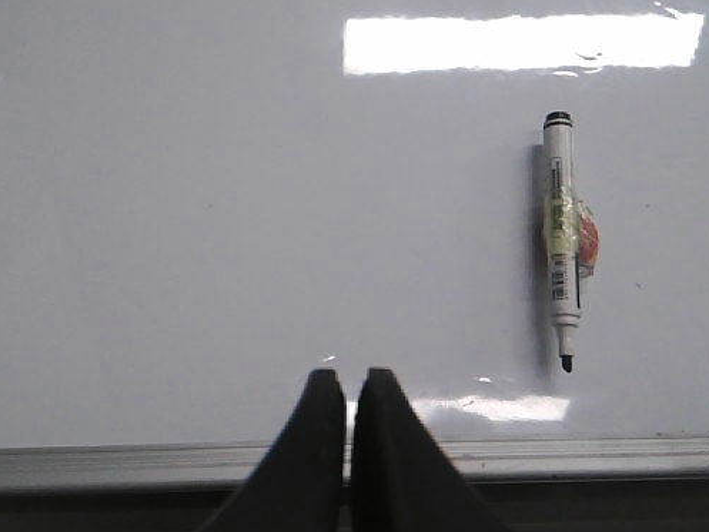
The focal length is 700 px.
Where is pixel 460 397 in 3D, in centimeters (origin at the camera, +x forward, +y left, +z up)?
(35.1, -5.2, -6.4)

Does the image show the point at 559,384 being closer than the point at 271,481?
No

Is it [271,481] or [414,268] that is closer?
[271,481]

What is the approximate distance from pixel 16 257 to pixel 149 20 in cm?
15.3

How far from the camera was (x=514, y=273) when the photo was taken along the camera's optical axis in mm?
370

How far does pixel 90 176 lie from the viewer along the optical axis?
1.208 ft

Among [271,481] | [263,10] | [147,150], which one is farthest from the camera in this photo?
[263,10]

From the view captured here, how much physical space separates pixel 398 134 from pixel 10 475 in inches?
9.93

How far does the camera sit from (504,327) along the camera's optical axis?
14.25 inches

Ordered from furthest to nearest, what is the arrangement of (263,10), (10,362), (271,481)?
(263,10) > (10,362) > (271,481)

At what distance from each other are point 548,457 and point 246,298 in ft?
0.544

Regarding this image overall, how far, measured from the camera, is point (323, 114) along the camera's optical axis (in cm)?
38.9

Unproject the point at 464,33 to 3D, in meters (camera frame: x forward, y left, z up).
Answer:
(0.411, -0.065, 0.138)

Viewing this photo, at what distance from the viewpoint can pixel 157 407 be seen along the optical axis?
33.7cm

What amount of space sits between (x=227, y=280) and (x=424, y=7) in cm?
20.2

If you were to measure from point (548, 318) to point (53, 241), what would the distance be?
25.5 cm

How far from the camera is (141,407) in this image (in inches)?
13.26

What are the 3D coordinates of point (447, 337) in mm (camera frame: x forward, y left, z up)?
(358, -47, -36)

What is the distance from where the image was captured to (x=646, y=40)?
1.370 feet

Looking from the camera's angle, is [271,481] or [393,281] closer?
[271,481]

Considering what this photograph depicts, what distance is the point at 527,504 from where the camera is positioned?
0.348 m

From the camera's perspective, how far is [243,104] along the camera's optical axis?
0.387 meters

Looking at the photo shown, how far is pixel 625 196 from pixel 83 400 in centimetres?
29.7
